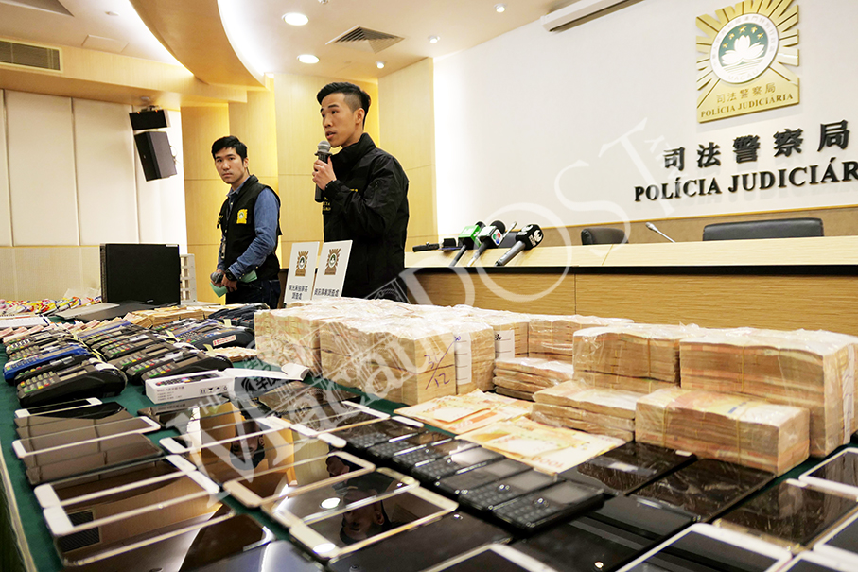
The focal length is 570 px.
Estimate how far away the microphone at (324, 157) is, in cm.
222.0
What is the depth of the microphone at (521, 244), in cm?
261.7
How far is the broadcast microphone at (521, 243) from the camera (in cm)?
261.7
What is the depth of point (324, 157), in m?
2.189
